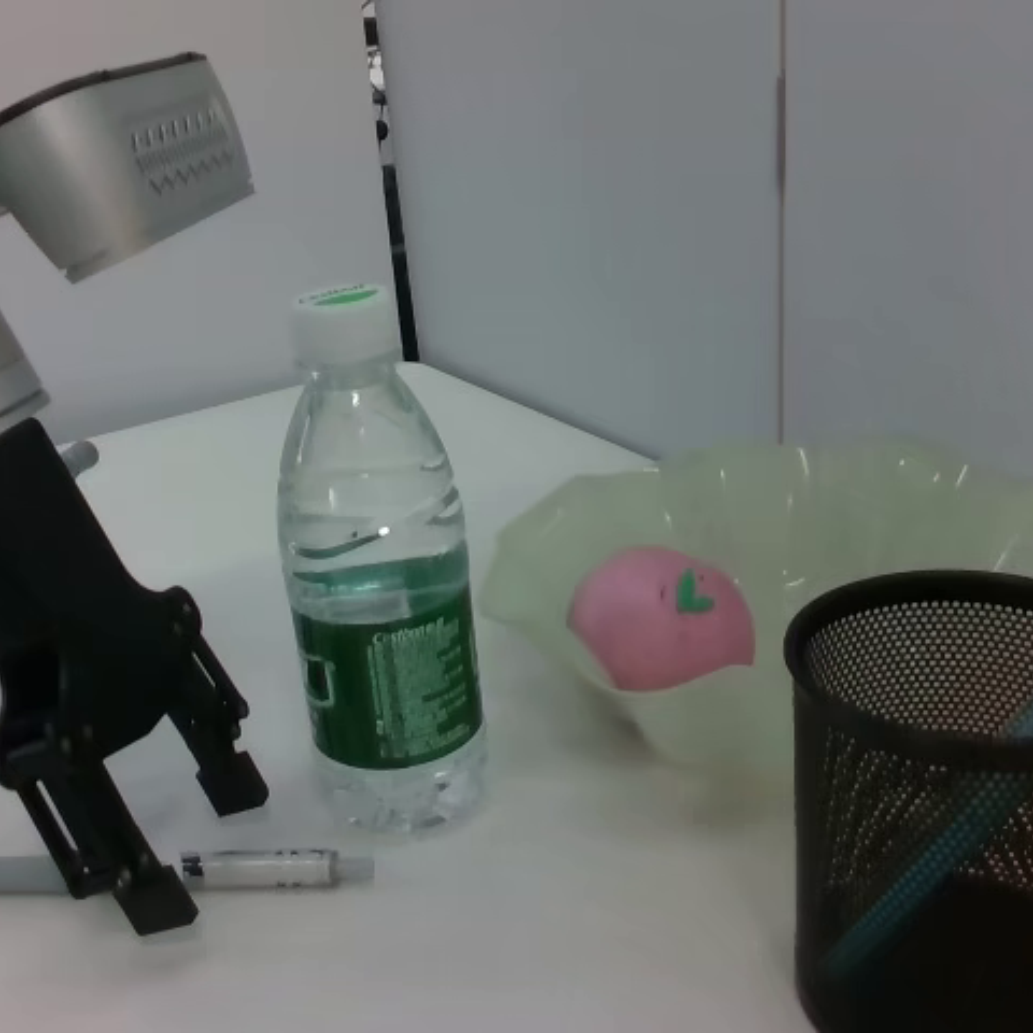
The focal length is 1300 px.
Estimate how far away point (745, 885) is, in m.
0.400
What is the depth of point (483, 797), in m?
0.451
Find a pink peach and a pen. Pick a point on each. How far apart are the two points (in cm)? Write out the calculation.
Pink peach: at (661, 616), depth ≈ 45.4 cm
Pen: at (261, 870), depth ≈ 41.8 cm
Offset in the image plane ≈ 15.6 cm
Depth offset = 45.4 - 41.8 = 3.6 cm
Total distance = √(offset in the image plane² + depth offset²) = √(15.6² + 3.6²) = 16.0 cm
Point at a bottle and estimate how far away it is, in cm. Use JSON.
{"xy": [377, 646], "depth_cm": 40.4}
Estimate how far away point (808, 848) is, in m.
0.330
